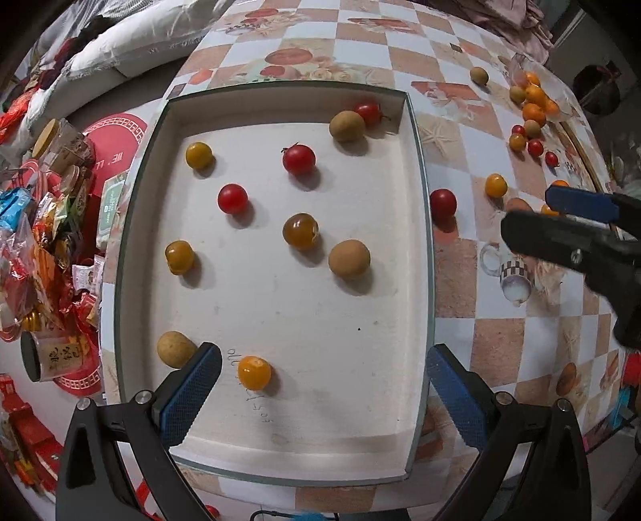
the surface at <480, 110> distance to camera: 19.5 centimetres.
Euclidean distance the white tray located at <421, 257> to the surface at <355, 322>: 6.1 centimetres.
